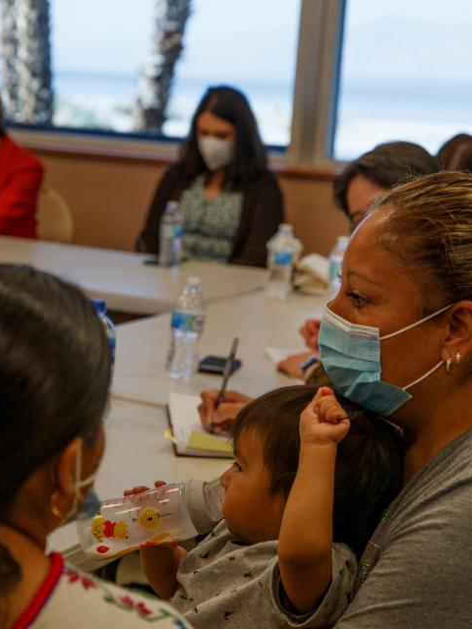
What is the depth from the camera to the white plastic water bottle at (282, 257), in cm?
370.3
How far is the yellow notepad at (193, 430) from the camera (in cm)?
203.1
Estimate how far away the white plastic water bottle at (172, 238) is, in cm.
408.6
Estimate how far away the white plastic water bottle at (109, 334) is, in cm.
209.7
